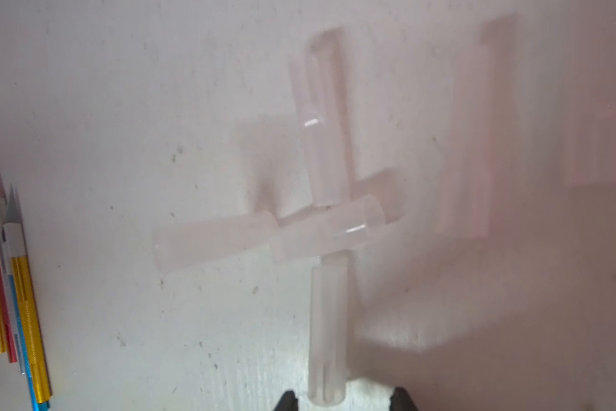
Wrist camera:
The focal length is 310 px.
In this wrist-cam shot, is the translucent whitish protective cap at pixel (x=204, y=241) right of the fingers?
No
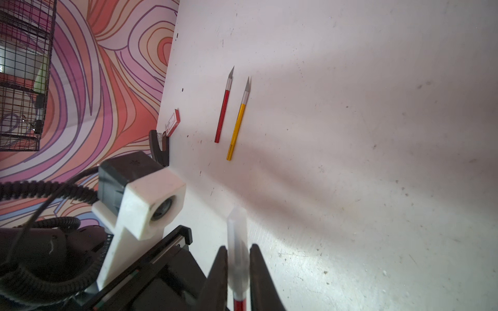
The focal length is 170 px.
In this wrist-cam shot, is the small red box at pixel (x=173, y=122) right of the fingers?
No
